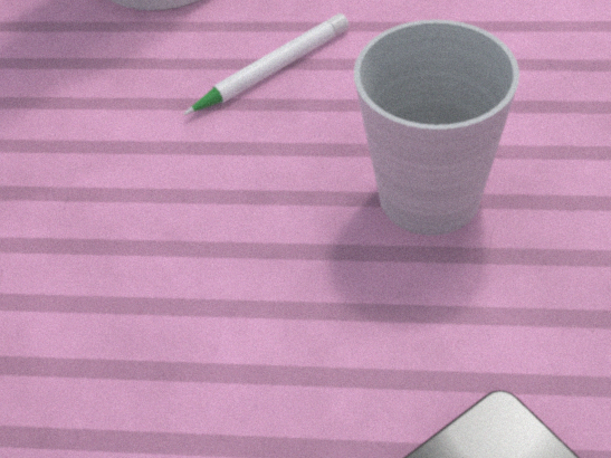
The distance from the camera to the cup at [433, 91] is 53 centimeters.
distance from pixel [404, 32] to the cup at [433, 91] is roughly 4 centimeters
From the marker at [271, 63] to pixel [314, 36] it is 4 centimeters.
